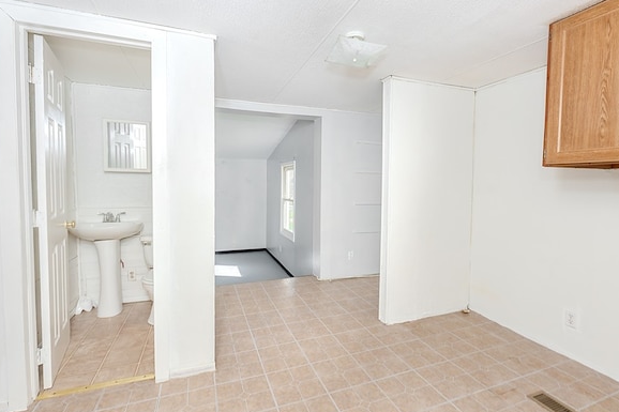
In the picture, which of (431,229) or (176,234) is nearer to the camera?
(176,234)

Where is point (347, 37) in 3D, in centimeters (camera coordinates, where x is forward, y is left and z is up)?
(191, -24, 104)

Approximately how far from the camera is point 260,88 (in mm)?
3053

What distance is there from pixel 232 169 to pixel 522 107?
5743 millimetres

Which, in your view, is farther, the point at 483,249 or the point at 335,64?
the point at 483,249

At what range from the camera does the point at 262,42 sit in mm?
2043

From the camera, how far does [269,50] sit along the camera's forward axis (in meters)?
2.18

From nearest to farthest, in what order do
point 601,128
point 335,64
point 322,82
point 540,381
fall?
point 601,128
point 540,381
point 335,64
point 322,82

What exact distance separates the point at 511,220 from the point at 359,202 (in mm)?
1860

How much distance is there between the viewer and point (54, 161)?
2043 millimetres

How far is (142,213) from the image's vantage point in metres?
3.23

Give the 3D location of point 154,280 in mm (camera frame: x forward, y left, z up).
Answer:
(1916, 929, -450)

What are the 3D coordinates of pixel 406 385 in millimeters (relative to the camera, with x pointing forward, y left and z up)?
(1912, -595, -1100)

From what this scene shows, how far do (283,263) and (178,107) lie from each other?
4.63 meters

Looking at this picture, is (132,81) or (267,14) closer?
(267,14)

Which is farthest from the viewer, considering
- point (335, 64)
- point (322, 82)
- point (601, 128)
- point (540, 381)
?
point (322, 82)

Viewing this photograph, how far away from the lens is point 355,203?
4129 mm

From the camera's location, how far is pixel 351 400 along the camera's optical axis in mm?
1780

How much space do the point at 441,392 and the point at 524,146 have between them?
6.52 feet

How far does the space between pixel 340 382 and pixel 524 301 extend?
67.3 inches

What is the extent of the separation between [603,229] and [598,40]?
120cm

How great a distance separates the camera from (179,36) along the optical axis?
1.89 m

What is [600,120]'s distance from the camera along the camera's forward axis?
5.15 ft
